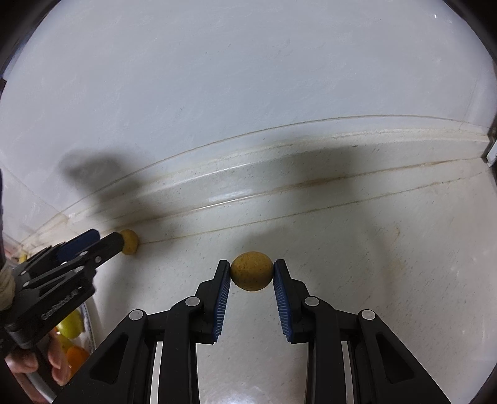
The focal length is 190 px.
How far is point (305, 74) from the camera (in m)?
0.10
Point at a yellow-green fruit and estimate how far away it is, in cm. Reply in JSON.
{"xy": [251, 272], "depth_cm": 10.0}
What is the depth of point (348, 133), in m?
0.14
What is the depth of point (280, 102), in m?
0.12
